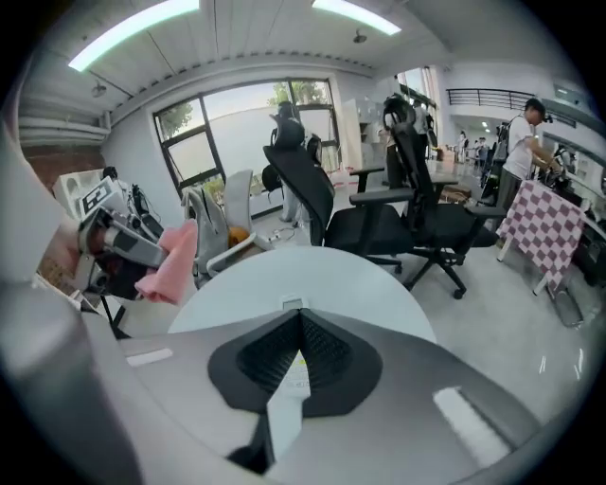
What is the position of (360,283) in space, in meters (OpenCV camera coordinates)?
(0.104, 0.079, 0.239)

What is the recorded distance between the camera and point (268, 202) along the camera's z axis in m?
2.665

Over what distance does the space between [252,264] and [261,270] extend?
1.63 inches

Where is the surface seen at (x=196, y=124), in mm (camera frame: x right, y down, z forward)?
(-1877, -2049, 1764)

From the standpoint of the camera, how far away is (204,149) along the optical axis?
2.022 meters

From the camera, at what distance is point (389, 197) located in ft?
1.357

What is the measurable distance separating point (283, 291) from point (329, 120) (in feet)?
11.999

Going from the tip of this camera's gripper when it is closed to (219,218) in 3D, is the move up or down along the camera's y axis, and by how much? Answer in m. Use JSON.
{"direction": "up", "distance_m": 0.164}

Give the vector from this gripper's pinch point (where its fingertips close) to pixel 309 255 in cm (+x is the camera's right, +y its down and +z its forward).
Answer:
(2.3, -1.6, 22.9)

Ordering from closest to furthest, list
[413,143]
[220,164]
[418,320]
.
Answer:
[418,320], [413,143], [220,164]

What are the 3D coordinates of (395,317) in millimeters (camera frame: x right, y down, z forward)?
(136, 114, 172)

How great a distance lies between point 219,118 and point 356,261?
10.426ft

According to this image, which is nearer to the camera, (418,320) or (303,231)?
(418,320)

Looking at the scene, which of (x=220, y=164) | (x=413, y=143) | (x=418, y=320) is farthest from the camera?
(x=220, y=164)

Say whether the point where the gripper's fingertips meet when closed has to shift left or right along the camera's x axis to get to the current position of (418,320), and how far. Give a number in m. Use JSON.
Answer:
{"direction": "right", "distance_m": 0.174}

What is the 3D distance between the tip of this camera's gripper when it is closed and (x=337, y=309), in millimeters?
137

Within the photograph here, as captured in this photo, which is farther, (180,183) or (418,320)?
(180,183)

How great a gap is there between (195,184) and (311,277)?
301.7 centimetres

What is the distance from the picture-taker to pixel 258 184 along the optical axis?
2.663 metres

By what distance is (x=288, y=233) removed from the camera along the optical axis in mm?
1937

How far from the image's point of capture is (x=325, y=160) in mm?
2985

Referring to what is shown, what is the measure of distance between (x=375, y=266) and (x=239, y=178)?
78.6 cm

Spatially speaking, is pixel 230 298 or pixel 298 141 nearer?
pixel 230 298

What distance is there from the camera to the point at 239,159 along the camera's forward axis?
235.2cm

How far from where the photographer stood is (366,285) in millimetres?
232

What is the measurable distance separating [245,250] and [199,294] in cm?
45.7

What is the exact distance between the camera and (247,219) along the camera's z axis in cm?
69.9
